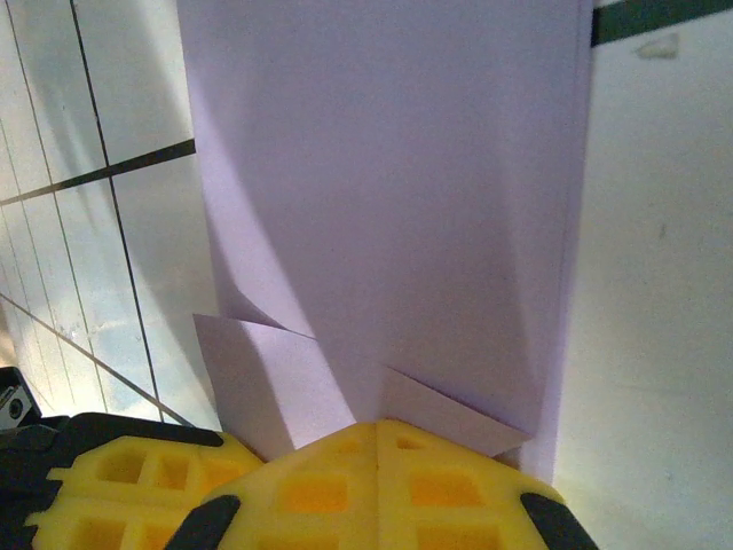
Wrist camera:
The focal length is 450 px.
farther from lens, the surface at [156, 452] or the surface at [450, 81] = surface at [156, 452]
distance camera to the surface at [439, 165] (cm) = 7
the surface at [237, 250] depth value (cm) = 12
distance from camera to the surface at [379, 40] (cm) = 7
point-to-point distance the surface at [309, 47]–the surface at [237, 250] (cm) = 5
the surface at [309, 47] range from camera (cm) = 8
Euclidean the surface at [156, 452]–the surface at [450, 81] (cm) = 11
the surface at [110, 53] camera distance (cm) = 15
